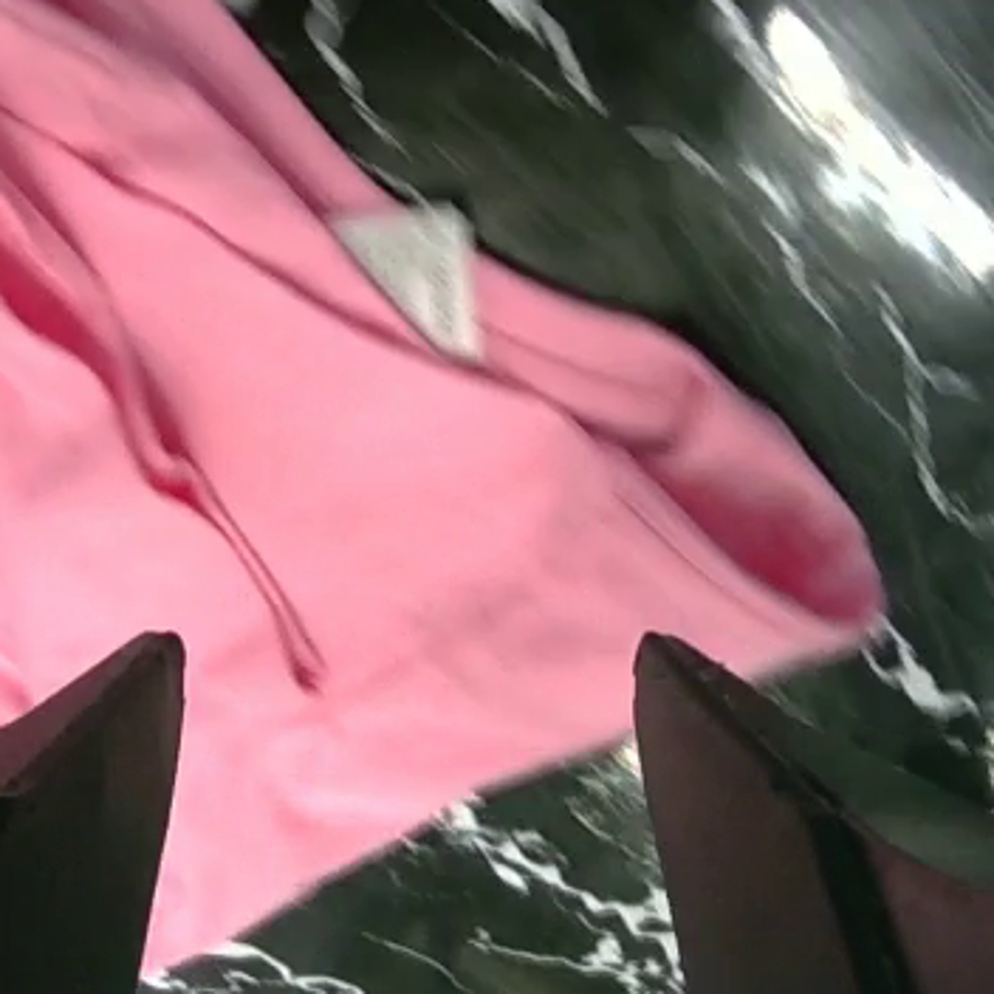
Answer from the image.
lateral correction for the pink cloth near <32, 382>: left by 8.4 centimetres
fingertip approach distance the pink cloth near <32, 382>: 10.0 centimetres
